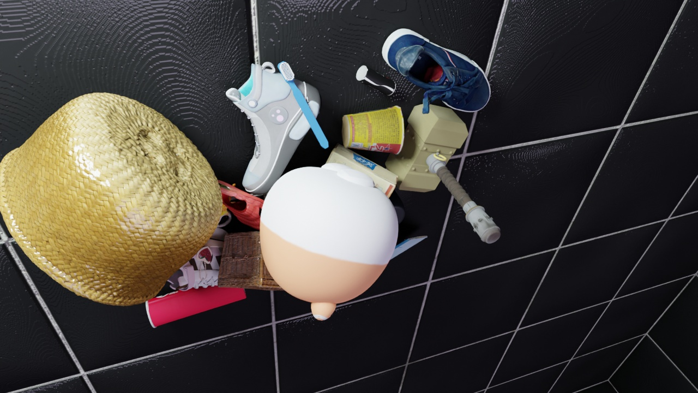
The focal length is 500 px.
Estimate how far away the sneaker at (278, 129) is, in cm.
93.8
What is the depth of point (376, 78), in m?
0.968
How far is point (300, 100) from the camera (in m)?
0.868
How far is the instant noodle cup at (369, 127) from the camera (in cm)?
103.0
